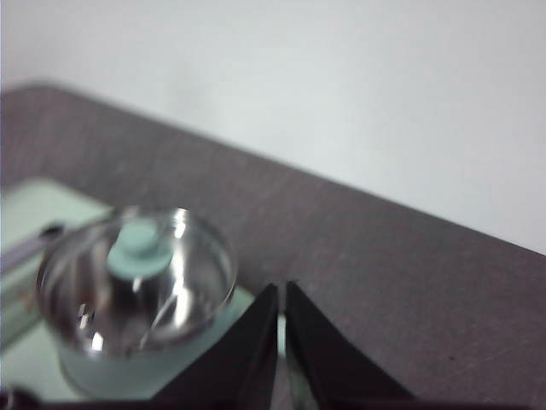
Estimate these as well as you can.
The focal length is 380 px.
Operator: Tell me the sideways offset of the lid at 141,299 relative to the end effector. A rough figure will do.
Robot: left: 5 inches
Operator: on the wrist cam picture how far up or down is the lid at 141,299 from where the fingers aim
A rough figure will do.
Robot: down: 5 inches
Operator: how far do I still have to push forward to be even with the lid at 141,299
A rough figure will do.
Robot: about 7 inches
